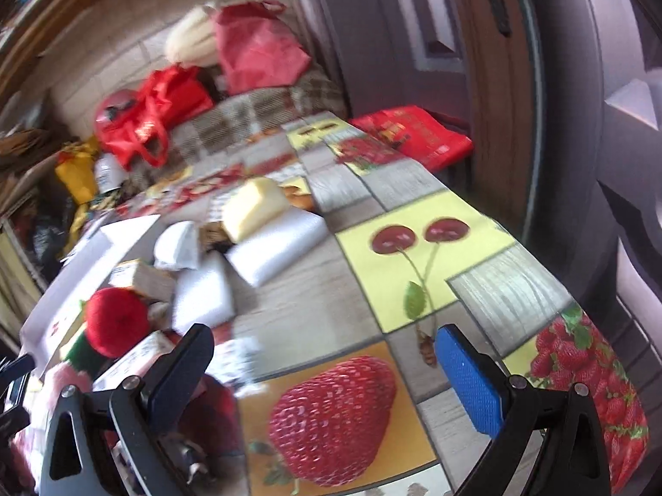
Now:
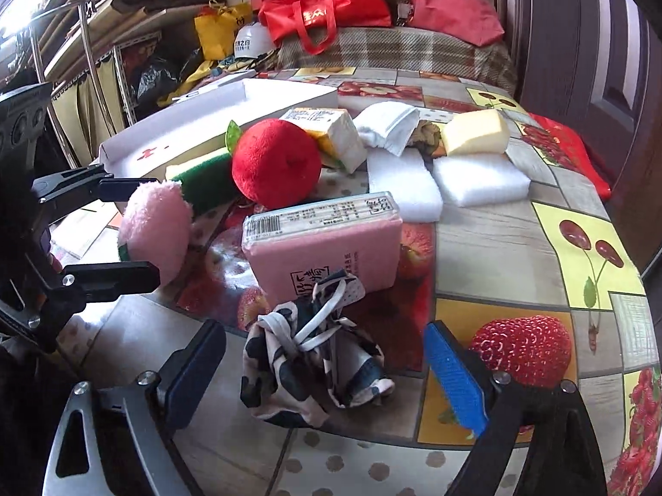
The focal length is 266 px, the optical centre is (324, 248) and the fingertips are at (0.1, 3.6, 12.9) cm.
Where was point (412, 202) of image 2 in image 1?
[205, 312]
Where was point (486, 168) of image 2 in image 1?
[273, 234]
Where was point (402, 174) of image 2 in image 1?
[196, 287]
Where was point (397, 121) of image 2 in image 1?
[180, 243]
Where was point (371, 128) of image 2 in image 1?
[164, 261]
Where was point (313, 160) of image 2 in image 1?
[137, 309]
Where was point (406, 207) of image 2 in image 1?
[202, 319]
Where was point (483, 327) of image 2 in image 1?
[281, 398]
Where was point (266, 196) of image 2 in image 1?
[117, 352]
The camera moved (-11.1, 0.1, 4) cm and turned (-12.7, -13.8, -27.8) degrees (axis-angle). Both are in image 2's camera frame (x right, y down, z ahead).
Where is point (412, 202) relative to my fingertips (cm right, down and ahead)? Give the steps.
In image 1: (205, 312)
Lens distortion: too large to triangulate
Estimated depth ≈ 17.3 cm
Right of the camera ≈ 6.1 cm
Down from the camera ≈ -3.2 cm
From the fingertips = (right, down, depth) - fingertips = (6.1, -3.2, 17.3) - (0.1, 3.6, 12.9) = (6.0, -6.8, 4.4) cm
Would the fingertips close on that exact spot? no
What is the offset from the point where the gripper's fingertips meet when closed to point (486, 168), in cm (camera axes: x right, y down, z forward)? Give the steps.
In image 1: (273, 234)
Lens distortion: too large to triangulate
Estimated depth ≈ 19.6 cm
Right of the camera ≈ 14.4 cm
Down from the camera ≈ -7.2 cm
From the fingertips = (right, down, depth) - fingertips = (14.4, -7.2, 19.6) - (0.1, 3.6, 12.9) = (14.3, -10.8, 6.7) cm
Would the fingertips close on that exact spot? no
